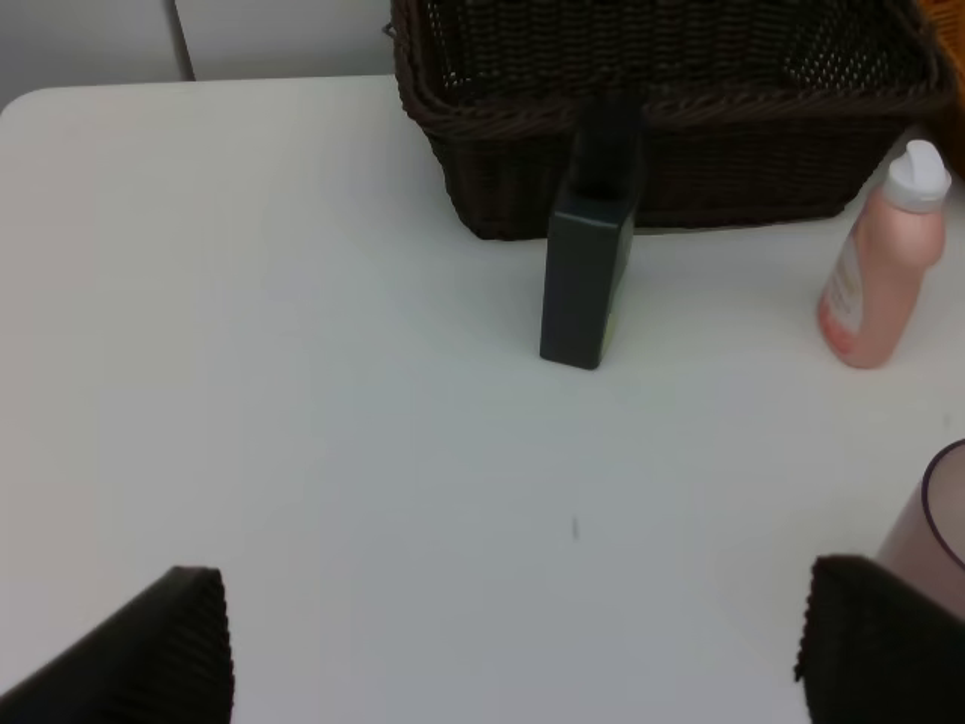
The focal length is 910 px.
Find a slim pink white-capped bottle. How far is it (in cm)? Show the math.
Location: (896, 240)
Edge pixels: (850, 235), (925, 271)
Size in pixels = sqrt((925 - 850)^2 + (271 - 235)^2) = 83 px
Real size: about 4.1 cm
Depth = focal length * real size / size in pixels = 910 * 4.1 / 83 = 45.0 cm
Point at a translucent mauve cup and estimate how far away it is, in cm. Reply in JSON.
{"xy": [923, 551], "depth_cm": 32.9}
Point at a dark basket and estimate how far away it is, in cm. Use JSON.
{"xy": [778, 98], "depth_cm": 47.3}
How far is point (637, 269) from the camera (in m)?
0.536
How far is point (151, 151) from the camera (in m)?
0.600
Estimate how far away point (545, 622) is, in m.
0.394
